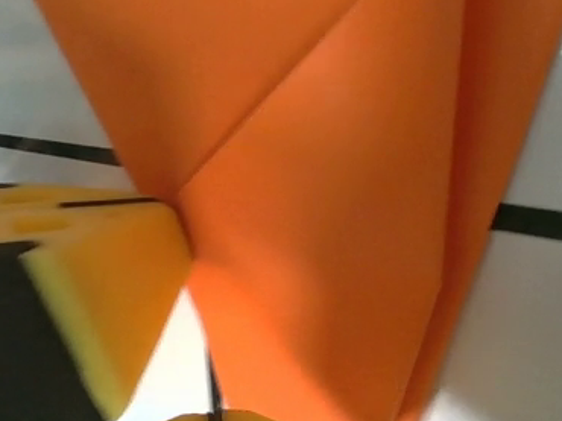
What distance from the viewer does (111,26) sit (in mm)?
121

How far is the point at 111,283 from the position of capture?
100 millimetres

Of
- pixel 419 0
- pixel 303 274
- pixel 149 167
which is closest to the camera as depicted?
pixel 419 0

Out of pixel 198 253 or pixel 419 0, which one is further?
pixel 198 253

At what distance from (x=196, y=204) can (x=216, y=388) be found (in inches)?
1.74

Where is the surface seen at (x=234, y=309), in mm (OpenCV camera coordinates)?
(-9, 20, 120)

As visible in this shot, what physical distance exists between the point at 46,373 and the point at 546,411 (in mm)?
75

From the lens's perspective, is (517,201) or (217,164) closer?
(517,201)

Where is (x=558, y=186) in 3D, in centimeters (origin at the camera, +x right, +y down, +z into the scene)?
(3.4, -0.3, 8.0)

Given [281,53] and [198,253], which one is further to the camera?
[198,253]

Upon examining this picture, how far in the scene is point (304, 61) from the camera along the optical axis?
0.312 feet

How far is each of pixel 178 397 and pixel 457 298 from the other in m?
0.079

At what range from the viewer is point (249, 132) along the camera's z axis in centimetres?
10.5

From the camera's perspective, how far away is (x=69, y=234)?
9.6cm

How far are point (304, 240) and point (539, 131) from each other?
40 mm

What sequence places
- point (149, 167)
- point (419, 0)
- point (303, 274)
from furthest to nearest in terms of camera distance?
point (149, 167) > point (303, 274) > point (419, 0)

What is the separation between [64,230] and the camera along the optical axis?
99 millimetres

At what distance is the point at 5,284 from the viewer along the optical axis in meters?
0.086

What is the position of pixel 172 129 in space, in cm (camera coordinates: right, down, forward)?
(-2.2, -1.6, 11.8)

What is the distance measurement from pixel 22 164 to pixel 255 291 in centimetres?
8.6

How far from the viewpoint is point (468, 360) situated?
0.094 m

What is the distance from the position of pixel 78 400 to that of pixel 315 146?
0.057 meters

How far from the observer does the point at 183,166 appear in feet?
0.391
